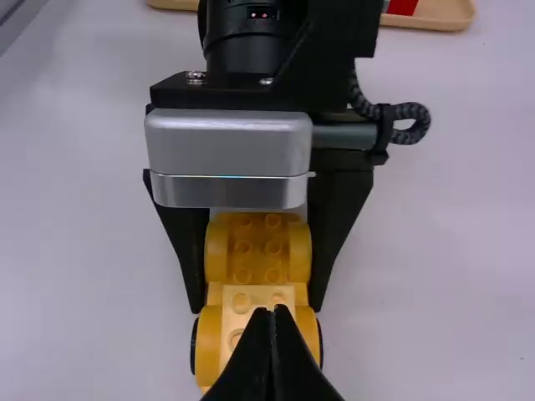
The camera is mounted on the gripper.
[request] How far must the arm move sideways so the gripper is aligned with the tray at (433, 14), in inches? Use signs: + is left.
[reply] -7
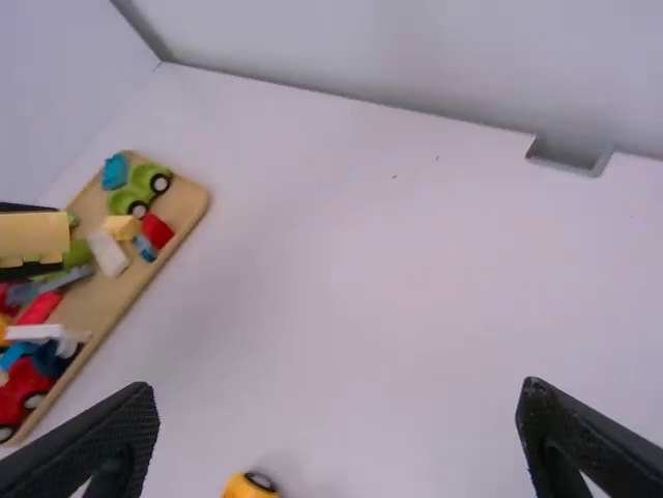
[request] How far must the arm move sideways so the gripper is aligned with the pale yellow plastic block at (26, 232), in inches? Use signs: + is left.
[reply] +6
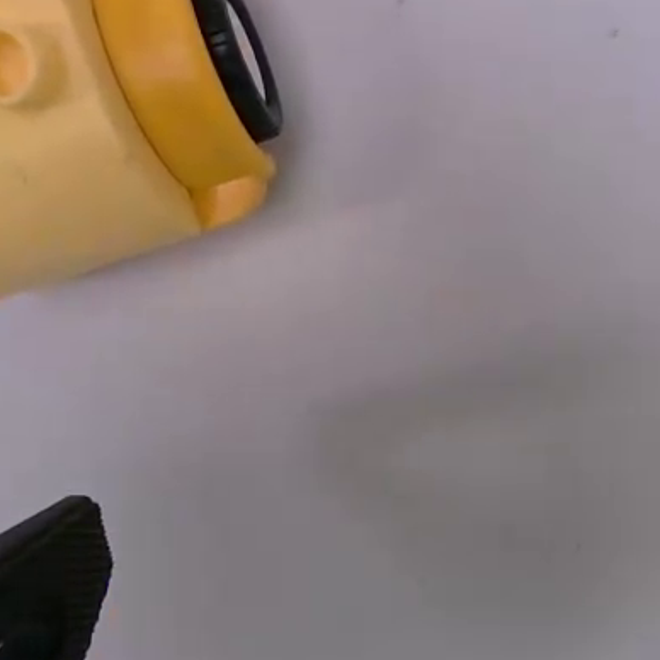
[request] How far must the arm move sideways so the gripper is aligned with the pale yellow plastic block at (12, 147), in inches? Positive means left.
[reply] +2
